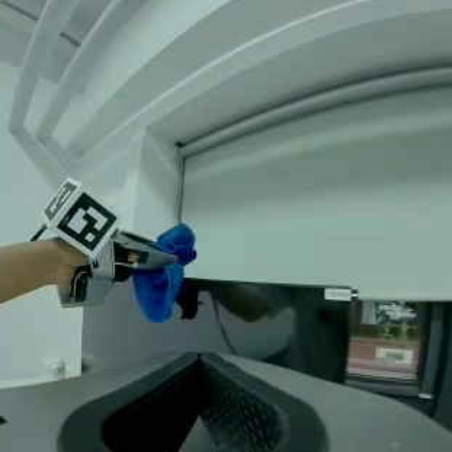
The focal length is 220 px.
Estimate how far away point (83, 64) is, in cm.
69.4
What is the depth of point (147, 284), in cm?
33.0
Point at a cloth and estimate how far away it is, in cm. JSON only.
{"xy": [163, 276], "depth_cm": 33.1}
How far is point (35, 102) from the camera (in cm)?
116.3
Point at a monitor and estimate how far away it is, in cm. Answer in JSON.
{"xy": [292, 317], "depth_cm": 20.8}
